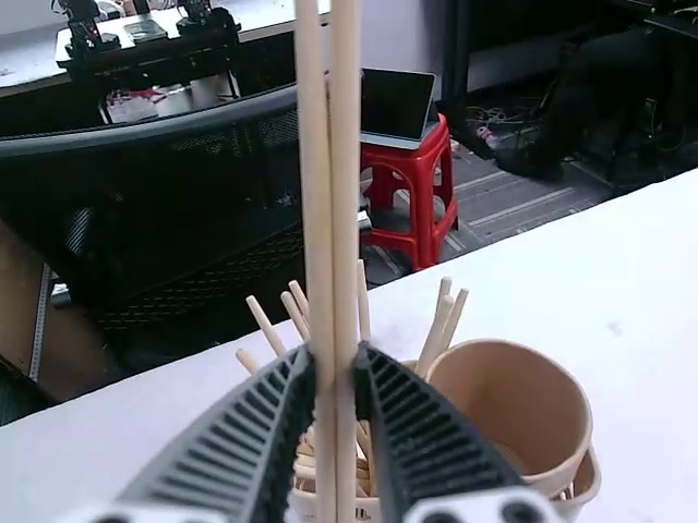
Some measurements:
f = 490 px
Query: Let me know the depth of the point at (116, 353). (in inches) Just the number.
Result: 29.8
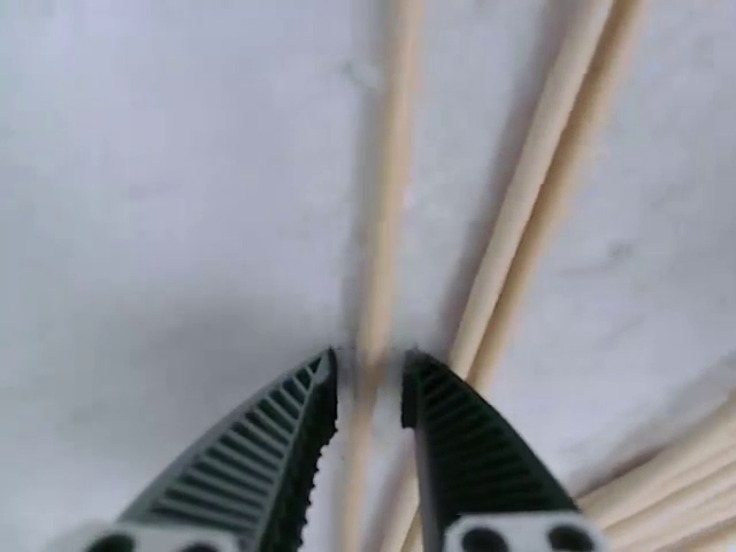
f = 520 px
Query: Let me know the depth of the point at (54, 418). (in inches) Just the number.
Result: 5.2
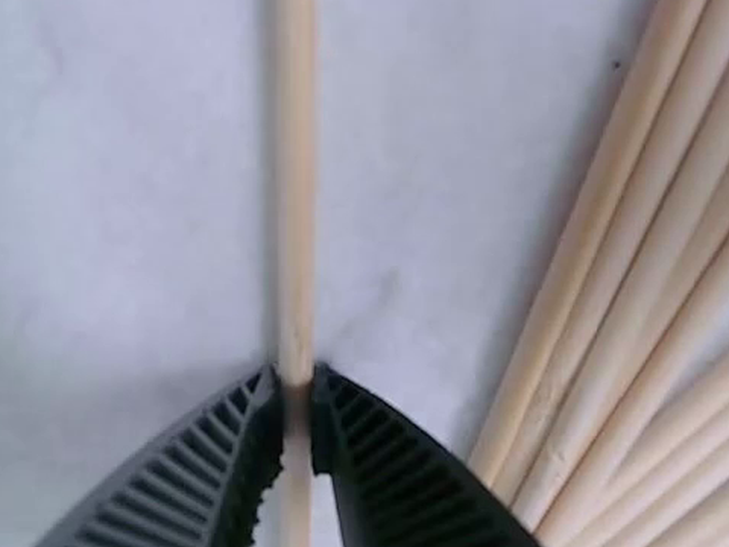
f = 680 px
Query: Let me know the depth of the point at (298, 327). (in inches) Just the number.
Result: 4.8
